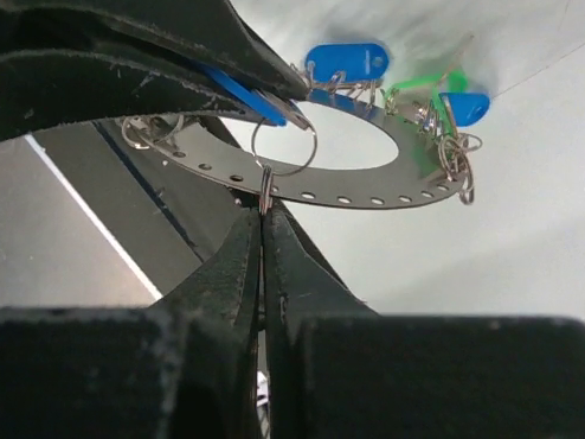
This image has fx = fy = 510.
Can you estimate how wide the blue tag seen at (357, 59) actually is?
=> 2.3 cm
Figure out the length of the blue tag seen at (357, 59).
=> 4.8 cm
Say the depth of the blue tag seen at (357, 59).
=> 29.5 cm
